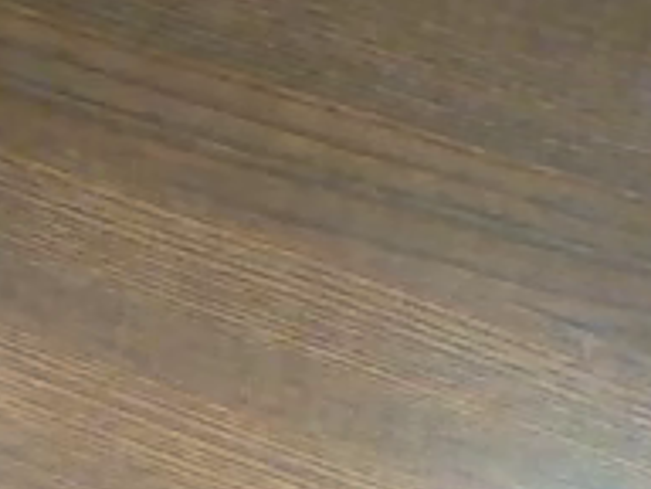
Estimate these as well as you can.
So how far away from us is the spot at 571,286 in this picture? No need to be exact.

~287 millimeters

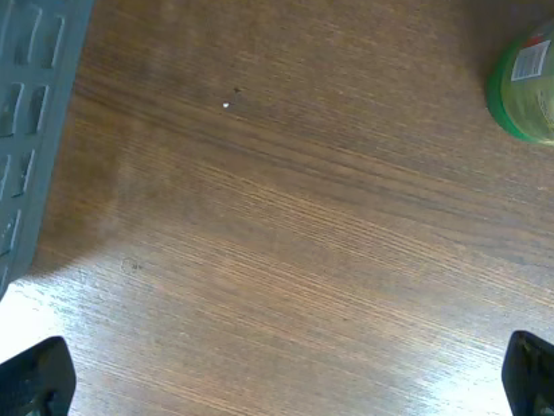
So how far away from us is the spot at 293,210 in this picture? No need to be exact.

~282 millimeters

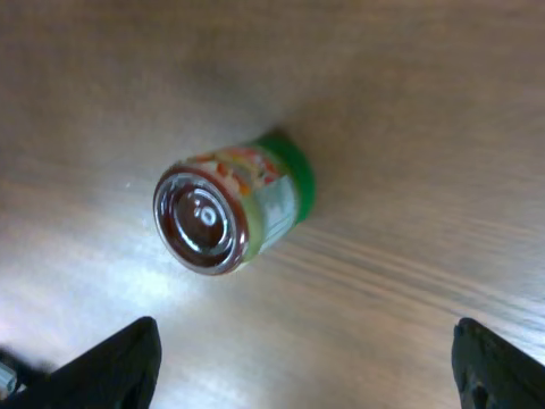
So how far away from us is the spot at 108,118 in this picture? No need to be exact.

~337 millimeters

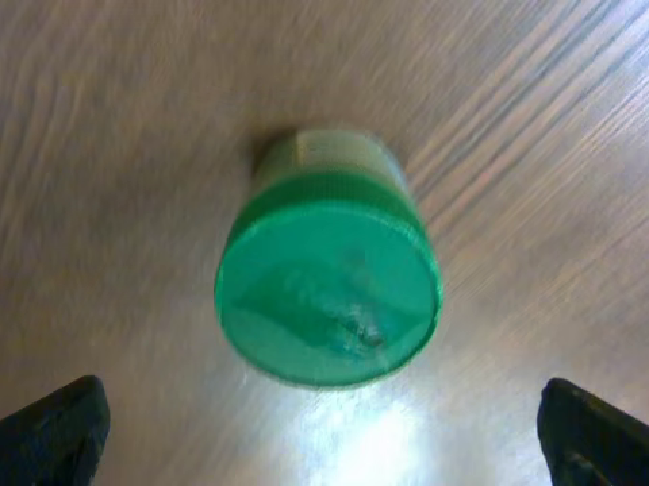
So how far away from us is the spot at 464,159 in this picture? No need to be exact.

~191 millimeters

